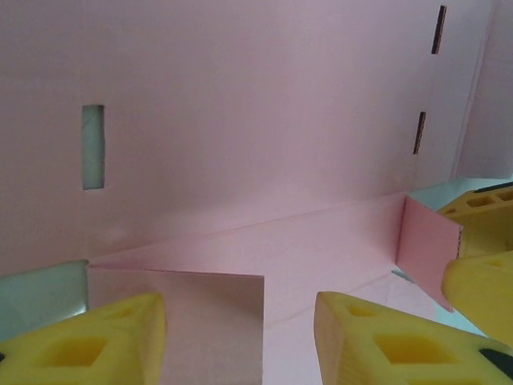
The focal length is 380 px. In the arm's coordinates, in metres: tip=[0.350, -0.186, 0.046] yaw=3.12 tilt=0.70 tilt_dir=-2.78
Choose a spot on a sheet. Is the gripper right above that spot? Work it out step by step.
Sheet: pixel (251, 81)
Where the gripper would land: (239, 313)
Gap right in the image ≈ 0.025 m
Gap up in the image ≈ 0.056 m
Image right, in the arm's axes = (cos(yaw), sin(yaw)) = (cos(3.12), sin(3.12)) = (-1.000, 0.022)
Image up, in the arm's axes = (-sin(yaw), cos(yaw)) = (-0.022, -1.000)
Move = gap right · image right + gap up · image up = 0.025 · (-1.000, 0.022) + 0.056 · (-0.022, -1.000) = (-0.026, -0.055) m
New position = tip + move = (0.350, -0.186) + (-0.026, -0.055) = (0.324, -0.241) m
Distance to move = √((-0.026)² + (-0.055)²) = 0.061 m
Lined up (within 0.02 m)? 0.061 ≥ 0.02, so no
